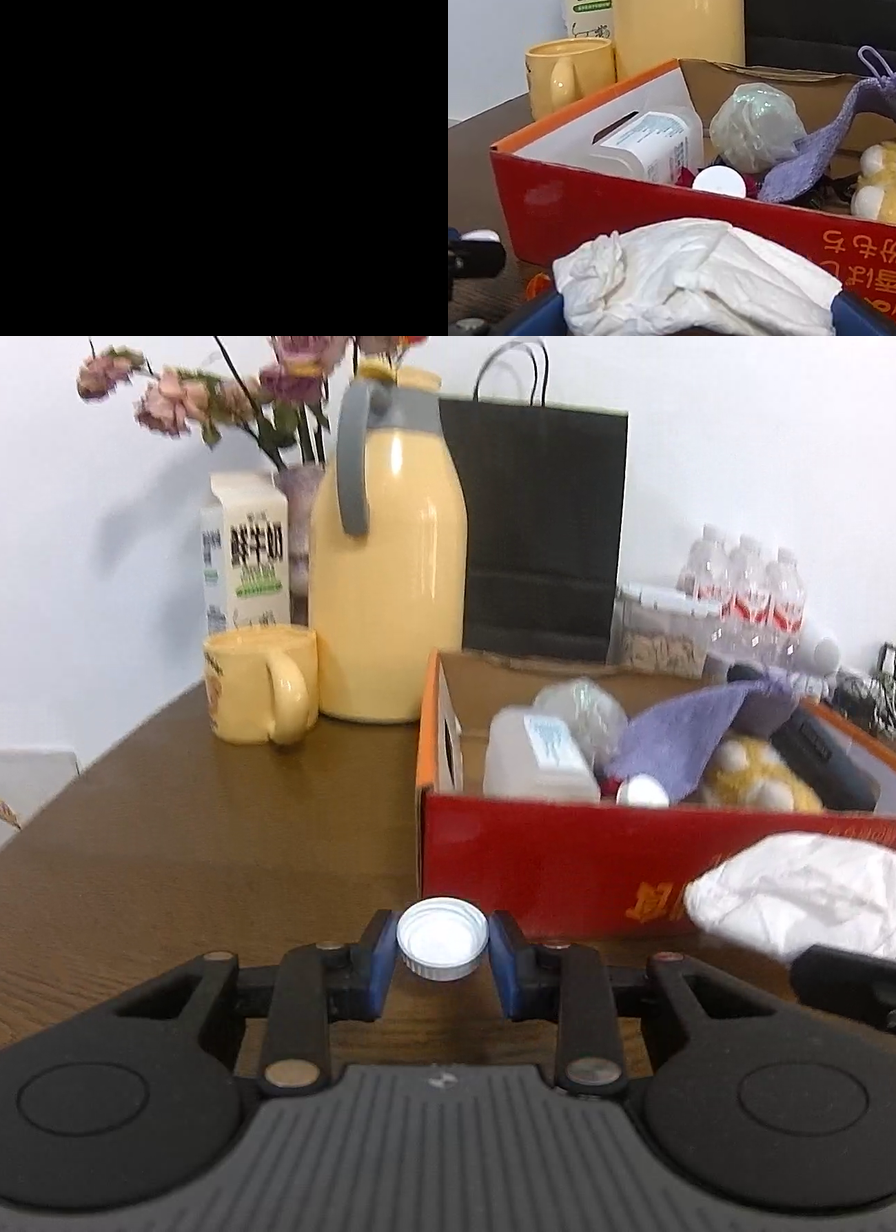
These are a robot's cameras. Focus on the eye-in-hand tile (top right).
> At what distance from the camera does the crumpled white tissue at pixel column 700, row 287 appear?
131 mm.
